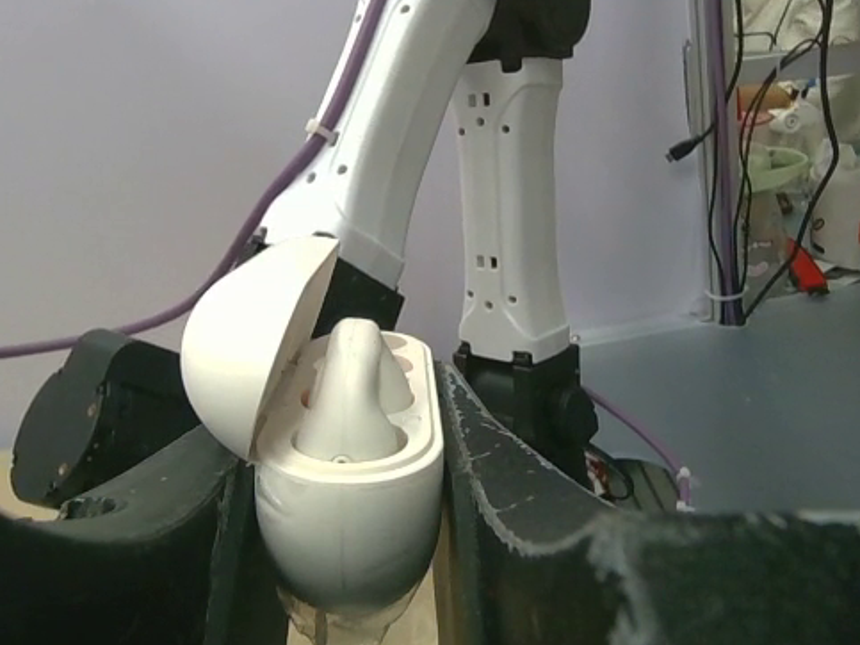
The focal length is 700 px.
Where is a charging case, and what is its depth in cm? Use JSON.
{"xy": [333, 414], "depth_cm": 9.5}
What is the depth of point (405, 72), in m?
0.348
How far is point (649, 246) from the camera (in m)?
0.778
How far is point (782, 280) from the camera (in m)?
0.804
